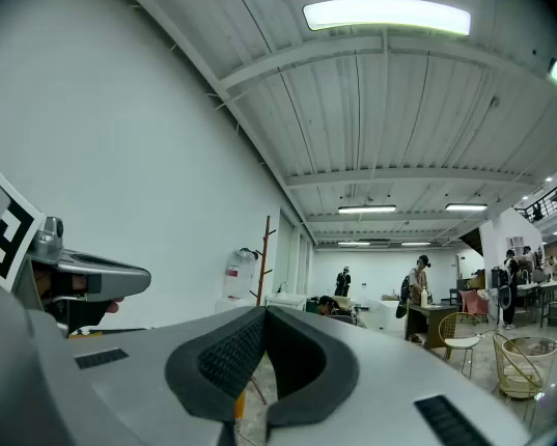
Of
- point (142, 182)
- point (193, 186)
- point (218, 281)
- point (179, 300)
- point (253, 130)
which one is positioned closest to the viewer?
point (142, 182)

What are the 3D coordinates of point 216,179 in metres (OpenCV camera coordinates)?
(-0.612, -0.433, 1.463)

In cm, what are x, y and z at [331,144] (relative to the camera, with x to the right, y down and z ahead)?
(79.0, -115.8, 216.0)

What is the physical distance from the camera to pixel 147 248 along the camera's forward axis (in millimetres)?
801

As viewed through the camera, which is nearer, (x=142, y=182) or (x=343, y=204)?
(x=142, y=182)

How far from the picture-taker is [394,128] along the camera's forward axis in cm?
166.0

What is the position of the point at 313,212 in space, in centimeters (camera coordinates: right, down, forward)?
(100.7, -31.4, 444.5)

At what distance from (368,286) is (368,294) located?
0.864 ft

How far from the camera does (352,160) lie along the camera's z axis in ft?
7.83

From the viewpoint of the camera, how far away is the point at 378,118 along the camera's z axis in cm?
160.3

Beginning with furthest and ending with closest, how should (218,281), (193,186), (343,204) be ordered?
(343,204), (218,281), (193,186)

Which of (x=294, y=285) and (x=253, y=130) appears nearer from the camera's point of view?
(x=253, y=130)

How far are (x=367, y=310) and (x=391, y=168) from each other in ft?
16.53

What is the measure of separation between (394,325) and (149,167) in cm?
505.3

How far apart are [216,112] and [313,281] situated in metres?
5.35

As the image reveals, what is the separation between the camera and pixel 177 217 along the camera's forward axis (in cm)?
103.9

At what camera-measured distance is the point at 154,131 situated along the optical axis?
83.2 centimetres

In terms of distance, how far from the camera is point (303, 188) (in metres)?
3.35

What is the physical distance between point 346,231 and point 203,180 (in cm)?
488.0

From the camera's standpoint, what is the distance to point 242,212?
1880 mm

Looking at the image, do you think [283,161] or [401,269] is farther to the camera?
[401,269]

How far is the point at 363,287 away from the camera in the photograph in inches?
195.03

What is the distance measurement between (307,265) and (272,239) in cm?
275.1
